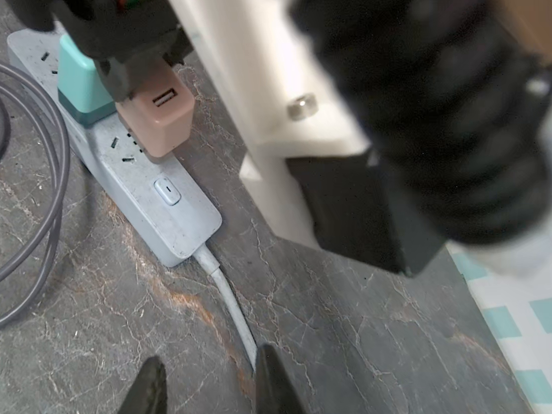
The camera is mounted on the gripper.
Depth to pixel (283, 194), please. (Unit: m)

0.087 meters

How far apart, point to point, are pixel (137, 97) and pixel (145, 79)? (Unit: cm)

0.9 centimeters

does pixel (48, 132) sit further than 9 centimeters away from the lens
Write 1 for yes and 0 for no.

1

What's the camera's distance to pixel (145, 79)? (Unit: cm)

14.4 centimeters

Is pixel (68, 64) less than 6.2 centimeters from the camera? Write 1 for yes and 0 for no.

0

